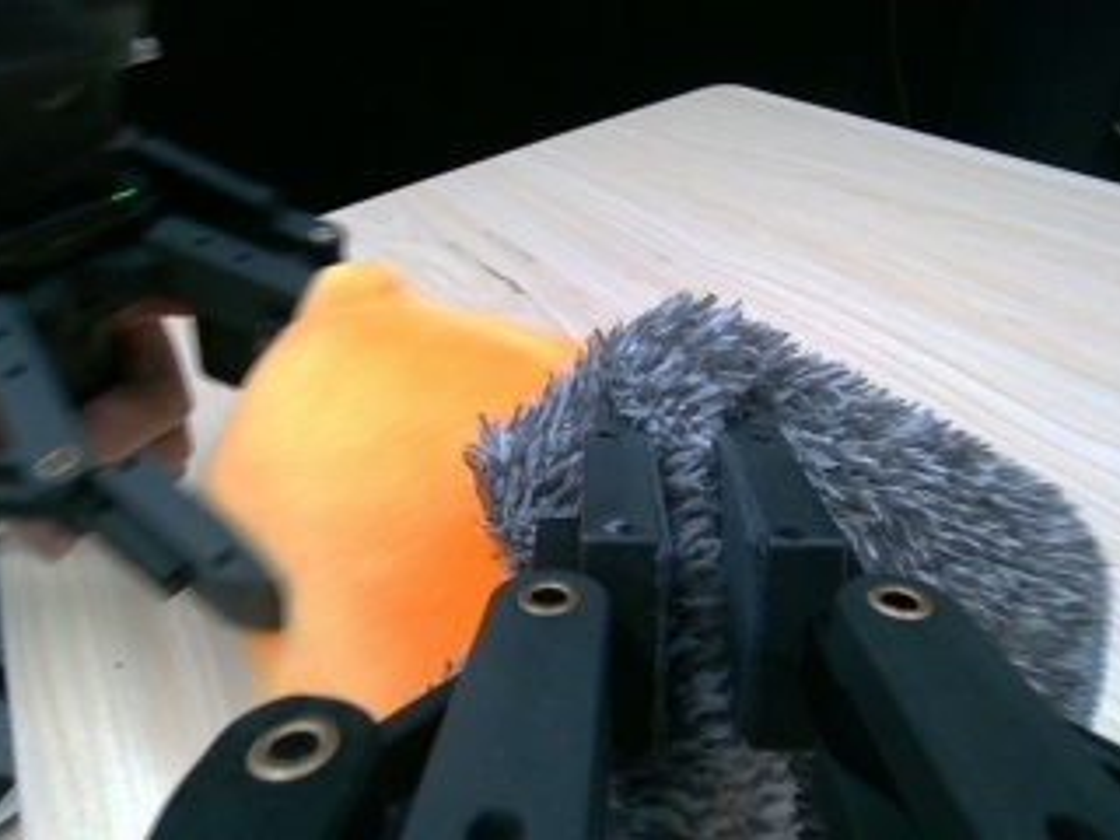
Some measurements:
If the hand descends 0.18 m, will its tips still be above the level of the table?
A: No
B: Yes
A
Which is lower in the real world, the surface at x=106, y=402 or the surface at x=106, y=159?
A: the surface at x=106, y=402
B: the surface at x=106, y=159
A
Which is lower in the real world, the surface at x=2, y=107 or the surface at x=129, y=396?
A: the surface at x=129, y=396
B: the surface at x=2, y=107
A
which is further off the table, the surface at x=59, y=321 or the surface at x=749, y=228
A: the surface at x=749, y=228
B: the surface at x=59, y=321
B
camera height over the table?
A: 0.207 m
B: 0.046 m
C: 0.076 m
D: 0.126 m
A
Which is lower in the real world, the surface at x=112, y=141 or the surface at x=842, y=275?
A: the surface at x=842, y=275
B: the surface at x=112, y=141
A
